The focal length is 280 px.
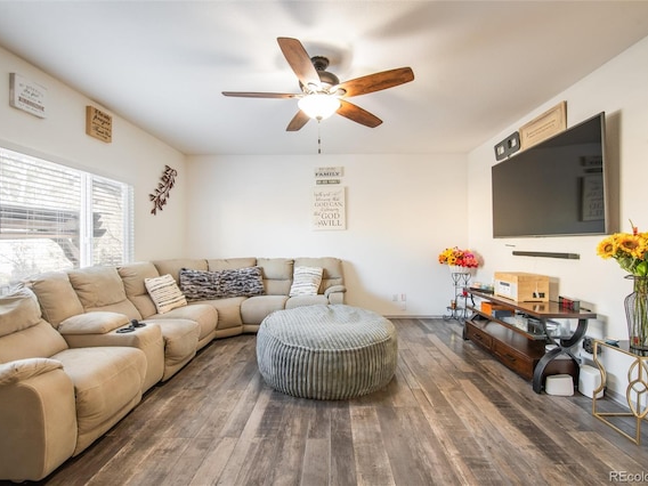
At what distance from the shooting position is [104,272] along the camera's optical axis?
257 cm

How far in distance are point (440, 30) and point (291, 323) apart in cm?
234

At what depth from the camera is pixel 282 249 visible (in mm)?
4393

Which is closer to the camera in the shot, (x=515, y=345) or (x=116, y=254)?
(x=515, y=345)

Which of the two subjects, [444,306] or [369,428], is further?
[444,306]

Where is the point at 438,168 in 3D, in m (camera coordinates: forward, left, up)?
(4.36, -1.75, 1.14)

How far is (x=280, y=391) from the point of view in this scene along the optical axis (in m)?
2.19

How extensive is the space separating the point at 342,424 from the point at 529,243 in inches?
103

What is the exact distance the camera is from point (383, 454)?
156 cm

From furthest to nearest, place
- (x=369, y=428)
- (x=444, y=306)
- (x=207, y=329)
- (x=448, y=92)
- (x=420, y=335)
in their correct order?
1. (x=444, y=306)
2. (x=420, y=335)
3. (x=207, y=329)
4. (x=448, y=92)
5. (x=369, y=428)

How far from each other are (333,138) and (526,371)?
10.3ft

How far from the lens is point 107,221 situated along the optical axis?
2.96 meters

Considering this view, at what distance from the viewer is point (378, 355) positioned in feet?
7.02

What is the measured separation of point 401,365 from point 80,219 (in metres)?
3.36

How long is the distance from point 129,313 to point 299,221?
2474 mm

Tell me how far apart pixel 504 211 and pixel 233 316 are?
11.1 ft

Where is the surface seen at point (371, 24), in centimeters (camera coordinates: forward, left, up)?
(171, -28, 132)

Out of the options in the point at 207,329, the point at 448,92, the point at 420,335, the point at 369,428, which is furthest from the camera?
the point at 420,335

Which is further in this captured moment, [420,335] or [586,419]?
[420,335]

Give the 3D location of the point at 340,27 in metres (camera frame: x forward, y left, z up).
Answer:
(1.74, -0.10, 1.32)

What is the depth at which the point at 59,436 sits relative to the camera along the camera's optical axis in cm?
136

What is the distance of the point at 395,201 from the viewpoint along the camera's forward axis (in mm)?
4361

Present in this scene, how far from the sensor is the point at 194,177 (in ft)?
14.4
